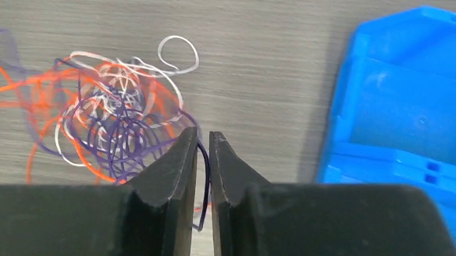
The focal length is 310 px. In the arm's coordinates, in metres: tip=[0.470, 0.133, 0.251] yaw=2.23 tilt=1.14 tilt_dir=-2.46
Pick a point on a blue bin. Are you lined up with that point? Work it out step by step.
Blue bin: pixel (392, 121)
Going straight down, the gripper lands at: (214, 166)
Offset right in the picture ≈ 0.218 m
Offset up in the picture ≈ 0.053 m
Picture right, in the arm's axes = (cos(yaw), sin(yaw)) = (cos(2.23), sin(2.23)) = (-0.612, 0.790)
Picture up, in the arm's axes = (-sin(yaw), cos(yaw)) = (-0.790, -0.612)
Move = offset right · picture right + offset up · picture up = 0.218 · (-0.612, 0.790) + 0.053 · (-0.790, -0.612) = (-0.175, 0.140) m
New position = tip + move = (0.470, 0.133) + (-0.175, 0.140) = (0.295, 0.273) m
Length of the move = √((-0.175)² + 0.140²) = 0.224 m
Lined up (within 0.02 m)? 0.224 ≥ 0.02, so no
